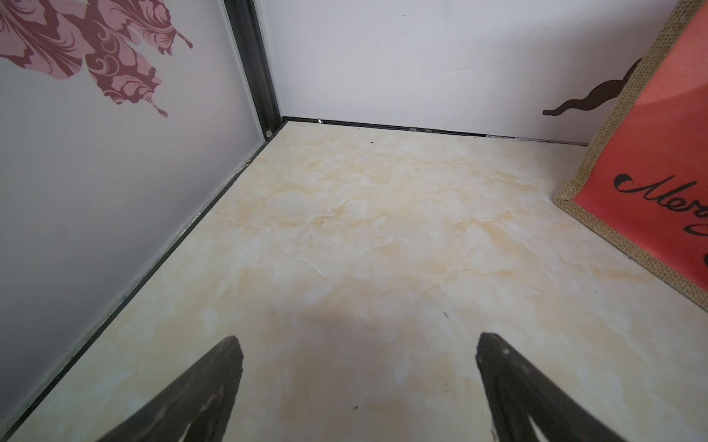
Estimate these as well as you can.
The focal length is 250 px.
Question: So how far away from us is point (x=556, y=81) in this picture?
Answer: 0.354 m

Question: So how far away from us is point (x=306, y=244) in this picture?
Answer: 0.236 m

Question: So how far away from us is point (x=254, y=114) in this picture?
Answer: 0.416 m

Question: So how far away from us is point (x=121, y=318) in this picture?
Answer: 0.188 m

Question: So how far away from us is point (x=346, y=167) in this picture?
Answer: 0.322 m

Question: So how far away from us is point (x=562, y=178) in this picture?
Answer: 0.303 m

